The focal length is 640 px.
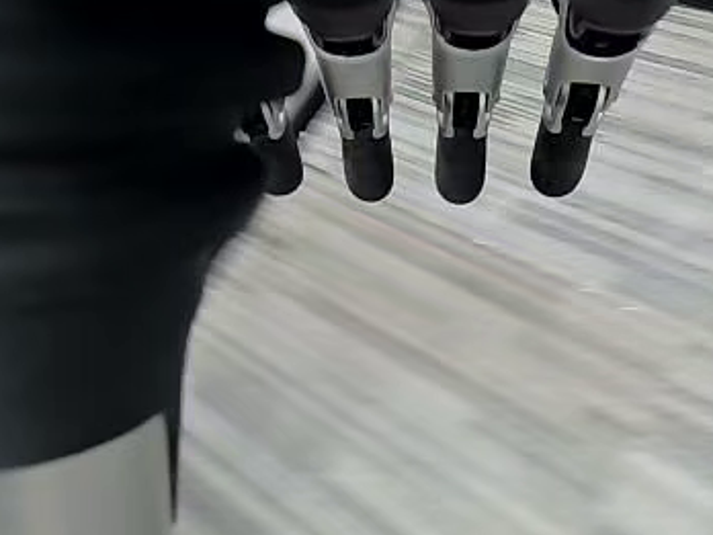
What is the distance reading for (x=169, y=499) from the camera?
8.6cm

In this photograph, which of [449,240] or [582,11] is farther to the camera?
[449,240]

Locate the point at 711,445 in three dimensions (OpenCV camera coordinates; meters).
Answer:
(0.332, 0.166, 0.583)

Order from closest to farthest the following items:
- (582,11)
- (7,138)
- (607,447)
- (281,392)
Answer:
(7,138) < (582,11) < (607,447) < (281,392)

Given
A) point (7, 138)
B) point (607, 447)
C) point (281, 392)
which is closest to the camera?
point (7, 138)

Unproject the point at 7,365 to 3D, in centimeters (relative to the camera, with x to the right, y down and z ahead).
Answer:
(-3.3, 0.9, 6.4)

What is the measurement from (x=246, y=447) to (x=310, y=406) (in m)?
0.087

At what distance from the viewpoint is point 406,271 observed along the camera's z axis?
793mm

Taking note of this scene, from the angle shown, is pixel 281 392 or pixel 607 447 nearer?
pixel 607 447

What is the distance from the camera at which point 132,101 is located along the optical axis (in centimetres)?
6.0

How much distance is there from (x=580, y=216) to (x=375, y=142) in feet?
2.054

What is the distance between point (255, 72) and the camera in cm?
6.9

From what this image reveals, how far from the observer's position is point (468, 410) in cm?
68.1

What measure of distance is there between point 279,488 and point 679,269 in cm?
49.3

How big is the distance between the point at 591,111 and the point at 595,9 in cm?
4.9

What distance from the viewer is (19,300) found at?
2.42 inches

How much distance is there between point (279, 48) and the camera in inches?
2.83

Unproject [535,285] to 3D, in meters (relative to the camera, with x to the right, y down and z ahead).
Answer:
(0.200, 0.020, 0.724)

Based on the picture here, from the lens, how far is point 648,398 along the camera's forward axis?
62.3 centimetres

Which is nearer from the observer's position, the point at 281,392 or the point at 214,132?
the point at 214,132

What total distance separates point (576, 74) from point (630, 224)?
624mm

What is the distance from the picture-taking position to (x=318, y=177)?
91.5cm

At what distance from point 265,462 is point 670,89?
0.650 metres
